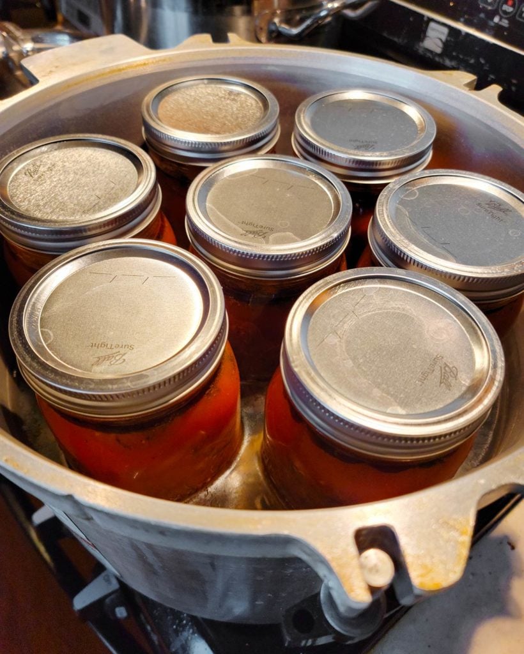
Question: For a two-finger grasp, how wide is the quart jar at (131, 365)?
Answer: About 8.7 cm across.

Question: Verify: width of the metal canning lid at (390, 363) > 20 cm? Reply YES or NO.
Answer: NO

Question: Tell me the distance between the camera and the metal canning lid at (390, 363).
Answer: The camera is 28.7 cm from the metal canning lid at (390, 363).

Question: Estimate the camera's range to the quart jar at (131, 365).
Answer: Approximately 28.3 cm.

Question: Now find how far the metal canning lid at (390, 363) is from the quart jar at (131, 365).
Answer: ~10.4 cm

